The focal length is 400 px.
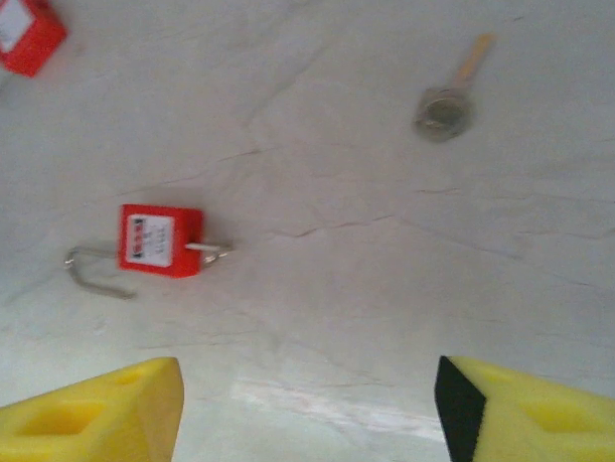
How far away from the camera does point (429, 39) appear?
0.627 feet

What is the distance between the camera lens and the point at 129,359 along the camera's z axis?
25.3 centimetres

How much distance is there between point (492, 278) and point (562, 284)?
0.028 metres

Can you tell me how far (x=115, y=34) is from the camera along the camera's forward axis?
0.826 feet

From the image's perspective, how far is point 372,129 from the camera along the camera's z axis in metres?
0.201

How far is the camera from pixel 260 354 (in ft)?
0.732

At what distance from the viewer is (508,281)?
182mm

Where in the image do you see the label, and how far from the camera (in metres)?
(152, 240), 0.220 metres

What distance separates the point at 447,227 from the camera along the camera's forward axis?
0.190 meters

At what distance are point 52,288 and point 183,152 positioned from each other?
0.462ft

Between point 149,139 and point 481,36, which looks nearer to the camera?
point 481,36

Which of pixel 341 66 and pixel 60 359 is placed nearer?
pixel 341 66

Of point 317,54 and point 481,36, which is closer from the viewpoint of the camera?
point 481,36

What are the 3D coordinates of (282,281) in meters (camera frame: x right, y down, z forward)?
(-0.014, 0.028, 0.218)

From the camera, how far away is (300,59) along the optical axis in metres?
0.212

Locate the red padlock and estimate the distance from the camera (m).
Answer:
(182, 246), 0.216 m

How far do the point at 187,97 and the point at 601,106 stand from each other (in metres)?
0.210

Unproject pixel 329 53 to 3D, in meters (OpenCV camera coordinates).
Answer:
(0.012, -0.093, 0.207)

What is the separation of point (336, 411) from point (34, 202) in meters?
0.249
